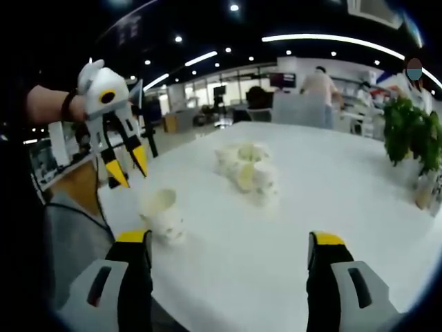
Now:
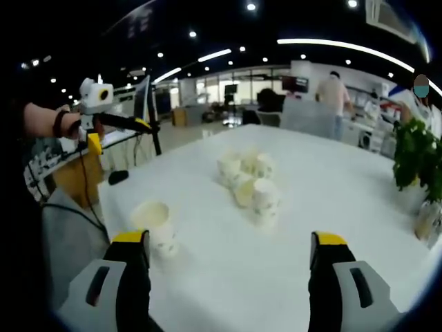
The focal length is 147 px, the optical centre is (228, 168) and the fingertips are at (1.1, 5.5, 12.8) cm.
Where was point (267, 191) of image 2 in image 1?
[268, 170]
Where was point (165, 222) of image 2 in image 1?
[172, 206]
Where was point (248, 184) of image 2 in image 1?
[249, 167]
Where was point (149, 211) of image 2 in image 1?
[155, 197]
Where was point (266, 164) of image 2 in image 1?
[263, 151]
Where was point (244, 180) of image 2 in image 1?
[244, 164]
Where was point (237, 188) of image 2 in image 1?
[238, 173]
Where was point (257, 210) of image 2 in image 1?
[260, 189]
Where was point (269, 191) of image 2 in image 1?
[270, 171]
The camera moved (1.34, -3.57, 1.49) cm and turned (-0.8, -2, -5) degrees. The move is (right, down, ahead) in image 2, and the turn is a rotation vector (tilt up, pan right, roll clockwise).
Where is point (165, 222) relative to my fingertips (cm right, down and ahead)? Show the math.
Match in image 1: (172, 206)
Lens distortion: too large to triangulate
Depth by eye ≈ 19.0 cm
Right of the camera ≈ -9.1 cm
Down from the camera ≈ 7.8 cm
Offset = (right, down, depth) - fingertips = (-9.1, 7.8, 19.0) - (1.1, 5.5, 12.8) = (-10.2, 2.3, 6.2) cm
Between the fingers? no
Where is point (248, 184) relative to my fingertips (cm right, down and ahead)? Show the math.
Match in image 1: (249, 167)
Lens distortion: small
Corrected for the turn = (249, 167) rotated by (0.8, 2, 5) degrees = (254, 167)
Disparity in y = 167 - 184 = -17 px
Pixels from centre = 167 - 168 = -1 px
Depth = (focal length * move down - pixels from centre * move ahead) / disparity = (147 * (-3.57) - (-1) * 1.49) / (-17) = (-524.79 - (-1.49)) / (-17) = -523.3 / (-17) = 30.8 cm
Right of the camera ≈ 4.4 cm
Down from the camera ≈ 3.3 cm
Offset = (right, down, depth) - fingertips = (4.4, 3.3, 30.8) - (1.1, 5.5, 12.8) = (3.3, -2.2, 18.0) cm
Between the fingers? no
